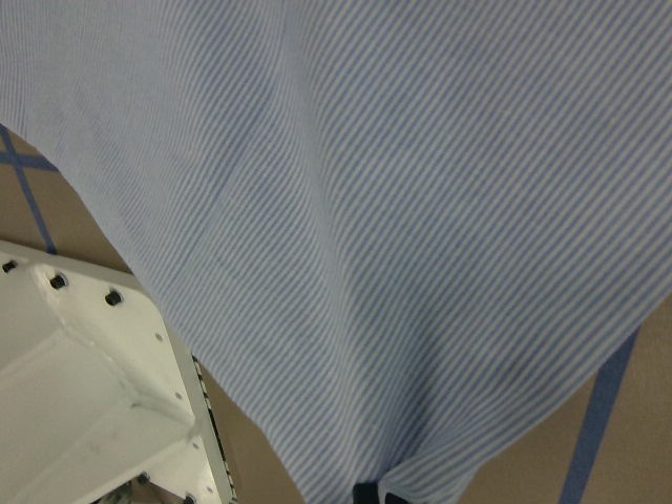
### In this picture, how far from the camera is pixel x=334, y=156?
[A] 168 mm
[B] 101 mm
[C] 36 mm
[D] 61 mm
A

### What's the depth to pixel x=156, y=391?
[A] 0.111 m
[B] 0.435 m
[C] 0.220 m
B

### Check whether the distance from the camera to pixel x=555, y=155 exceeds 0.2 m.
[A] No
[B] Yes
A

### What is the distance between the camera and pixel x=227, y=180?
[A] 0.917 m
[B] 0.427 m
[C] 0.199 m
C

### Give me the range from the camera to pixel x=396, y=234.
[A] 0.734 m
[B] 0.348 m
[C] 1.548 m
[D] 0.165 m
D

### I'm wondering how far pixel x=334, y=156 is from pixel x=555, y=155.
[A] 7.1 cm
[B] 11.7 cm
A

